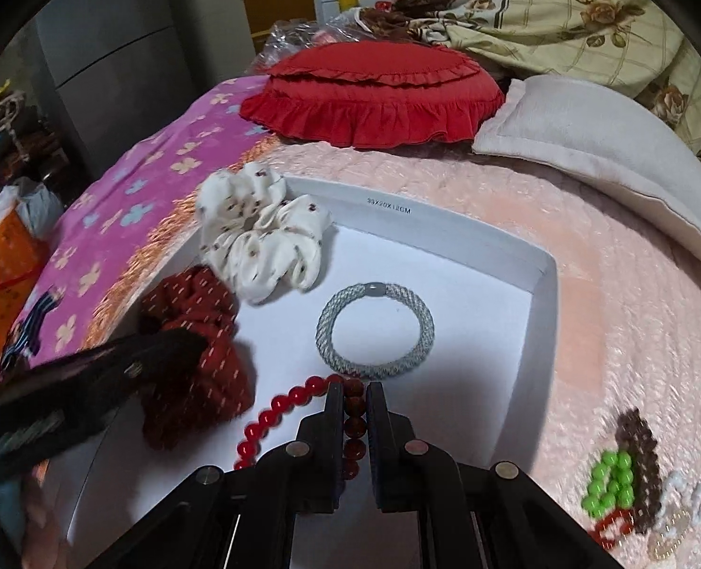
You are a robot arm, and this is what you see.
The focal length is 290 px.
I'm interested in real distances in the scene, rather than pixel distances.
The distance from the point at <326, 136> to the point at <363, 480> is 298 mm.
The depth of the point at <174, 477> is 104 mm.
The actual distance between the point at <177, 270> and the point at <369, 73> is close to 254 mm.
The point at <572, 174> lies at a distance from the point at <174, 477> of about 377 mm.
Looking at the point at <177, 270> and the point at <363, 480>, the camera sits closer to the point at <363, 480>.
